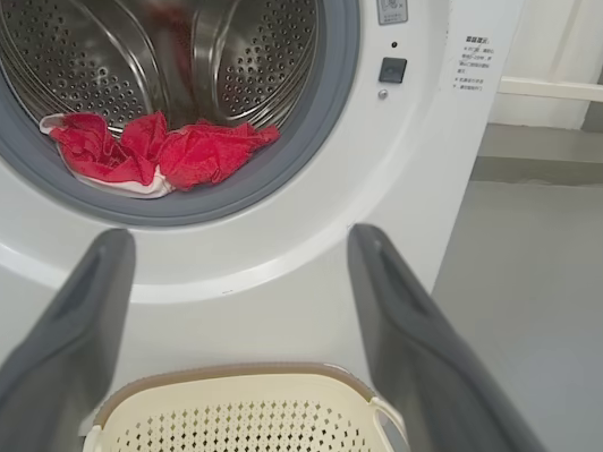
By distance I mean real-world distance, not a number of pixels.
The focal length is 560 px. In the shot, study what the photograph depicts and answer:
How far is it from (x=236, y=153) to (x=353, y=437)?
31.7 cm

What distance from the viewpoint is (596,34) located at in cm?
145.6

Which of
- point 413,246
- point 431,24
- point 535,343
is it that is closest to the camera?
point 431,24

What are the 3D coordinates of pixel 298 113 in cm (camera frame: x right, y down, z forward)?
(-0.2, -10.0, 48.9)

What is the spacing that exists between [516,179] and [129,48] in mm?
1010

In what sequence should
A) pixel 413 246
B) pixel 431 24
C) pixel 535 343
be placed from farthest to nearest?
1. pixel 535 343
2. pixel 413 246
3. pixel 431 24

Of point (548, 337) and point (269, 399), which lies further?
point (548, 337)

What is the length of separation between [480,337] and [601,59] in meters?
1.01

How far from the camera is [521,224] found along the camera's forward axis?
1213mm

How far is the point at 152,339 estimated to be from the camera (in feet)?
1.80

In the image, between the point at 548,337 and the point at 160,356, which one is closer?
the point at 160,356

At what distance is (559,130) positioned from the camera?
1.60 metres

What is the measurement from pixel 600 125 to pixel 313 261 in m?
1.47

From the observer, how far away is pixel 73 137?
1.625 feet

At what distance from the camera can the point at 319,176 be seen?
0.51 m

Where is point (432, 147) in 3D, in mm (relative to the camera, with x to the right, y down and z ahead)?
(115, -69, 498)

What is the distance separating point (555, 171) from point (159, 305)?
3.895 ft

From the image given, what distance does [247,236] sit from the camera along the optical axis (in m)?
0.53

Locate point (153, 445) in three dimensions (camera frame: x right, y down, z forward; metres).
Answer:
(-0.149, 0.221, 0.576)

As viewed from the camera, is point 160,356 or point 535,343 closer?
point 160,356

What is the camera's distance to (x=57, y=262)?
1.625 ft

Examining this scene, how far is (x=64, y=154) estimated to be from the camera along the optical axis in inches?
18.92

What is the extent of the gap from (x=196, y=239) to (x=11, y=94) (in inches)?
8.29
